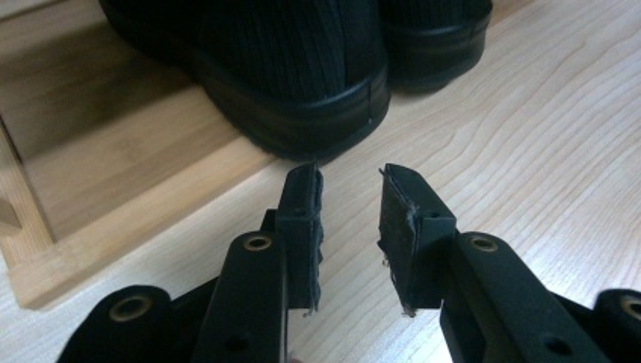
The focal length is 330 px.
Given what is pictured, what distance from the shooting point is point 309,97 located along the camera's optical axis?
14.7 cm

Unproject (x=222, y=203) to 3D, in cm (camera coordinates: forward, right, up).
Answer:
(18.0, -5.4, -1.2)

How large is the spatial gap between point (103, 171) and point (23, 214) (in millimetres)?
40

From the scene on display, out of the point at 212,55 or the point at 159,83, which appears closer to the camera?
the point at 212,55

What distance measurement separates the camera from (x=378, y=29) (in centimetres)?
15.3

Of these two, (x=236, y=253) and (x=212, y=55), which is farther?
(x=212, y=55)

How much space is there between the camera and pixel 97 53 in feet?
0.720

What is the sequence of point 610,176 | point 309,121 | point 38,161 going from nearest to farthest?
1. point 309,121
2. point 38,161
3. point 610,176

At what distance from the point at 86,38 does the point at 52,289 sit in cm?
17.2

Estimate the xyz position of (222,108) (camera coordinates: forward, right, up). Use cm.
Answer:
(18.7, -5.6, 4.2)

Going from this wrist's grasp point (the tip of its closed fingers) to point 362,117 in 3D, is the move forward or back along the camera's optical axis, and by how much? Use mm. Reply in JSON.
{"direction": "forward", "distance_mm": 49}

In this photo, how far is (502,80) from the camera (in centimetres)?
23.5

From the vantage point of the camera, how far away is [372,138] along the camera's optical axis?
0.673ft

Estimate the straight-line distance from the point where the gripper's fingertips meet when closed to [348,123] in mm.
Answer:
59

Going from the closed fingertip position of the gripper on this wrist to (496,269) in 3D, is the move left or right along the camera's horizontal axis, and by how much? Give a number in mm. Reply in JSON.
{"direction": "right", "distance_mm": 25}

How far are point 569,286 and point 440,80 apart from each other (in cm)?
13.2

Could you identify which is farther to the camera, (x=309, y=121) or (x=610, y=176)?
(x=610, y=176)

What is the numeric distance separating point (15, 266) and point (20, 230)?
0.018 metres

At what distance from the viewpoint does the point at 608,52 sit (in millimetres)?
255

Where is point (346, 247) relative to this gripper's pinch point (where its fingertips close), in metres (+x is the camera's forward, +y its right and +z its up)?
(0.059, 0.004, -0.027)

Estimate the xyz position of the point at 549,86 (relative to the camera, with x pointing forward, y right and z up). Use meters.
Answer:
(0.235, 0.165, 0.068)

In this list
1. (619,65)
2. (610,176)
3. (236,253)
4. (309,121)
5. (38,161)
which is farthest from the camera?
(619,65)

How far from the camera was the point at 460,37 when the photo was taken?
0.180 meters

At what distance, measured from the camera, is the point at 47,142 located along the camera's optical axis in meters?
0.186

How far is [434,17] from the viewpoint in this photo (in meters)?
0.173

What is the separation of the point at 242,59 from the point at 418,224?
0.368 ft

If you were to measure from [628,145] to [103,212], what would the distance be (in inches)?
12.54
